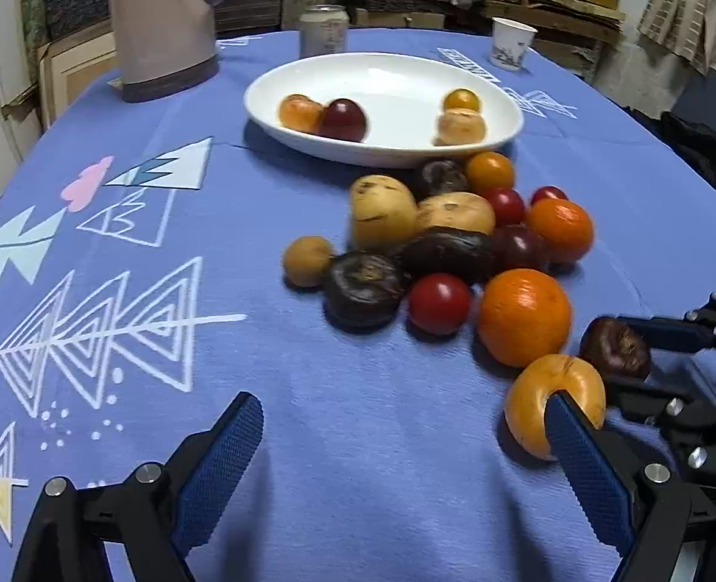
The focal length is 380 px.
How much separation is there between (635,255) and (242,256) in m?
0.282

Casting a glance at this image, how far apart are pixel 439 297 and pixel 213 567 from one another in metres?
0.155

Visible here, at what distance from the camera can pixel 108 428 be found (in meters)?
0.145

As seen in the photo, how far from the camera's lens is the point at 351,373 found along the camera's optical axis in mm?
170

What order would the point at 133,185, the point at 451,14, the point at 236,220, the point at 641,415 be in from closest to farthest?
1. the point at 641,415
2. the point at 236,220
3. the point at 133,185
4. the point at 451,14

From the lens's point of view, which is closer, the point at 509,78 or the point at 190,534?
the point at 190,534

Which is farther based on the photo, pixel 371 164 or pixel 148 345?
pixel 371 164

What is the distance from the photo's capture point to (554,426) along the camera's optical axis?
99mm

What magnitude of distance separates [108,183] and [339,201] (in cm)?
22.0

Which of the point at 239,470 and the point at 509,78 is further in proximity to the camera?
the point at 509,78

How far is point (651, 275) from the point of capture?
8.48 inches

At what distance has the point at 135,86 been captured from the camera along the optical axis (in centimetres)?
39.6

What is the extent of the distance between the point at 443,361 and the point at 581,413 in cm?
8.9

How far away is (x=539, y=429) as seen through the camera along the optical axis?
126 millimetres

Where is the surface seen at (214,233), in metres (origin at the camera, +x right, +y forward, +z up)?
(-0.095, 0.231, 0.037)

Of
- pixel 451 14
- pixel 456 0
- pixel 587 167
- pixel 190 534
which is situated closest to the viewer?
pixel 190 534

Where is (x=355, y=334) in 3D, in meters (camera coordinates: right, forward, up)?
(-0.001, 0.184, -0.022)

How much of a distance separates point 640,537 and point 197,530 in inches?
3.74

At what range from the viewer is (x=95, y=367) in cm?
16.5

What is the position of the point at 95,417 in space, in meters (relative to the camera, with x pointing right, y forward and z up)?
(-0.134, 0.147, -0.062)

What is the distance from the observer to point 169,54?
14.88 inches

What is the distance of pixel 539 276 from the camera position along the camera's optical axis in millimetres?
161

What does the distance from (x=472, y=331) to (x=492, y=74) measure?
0.482 metres
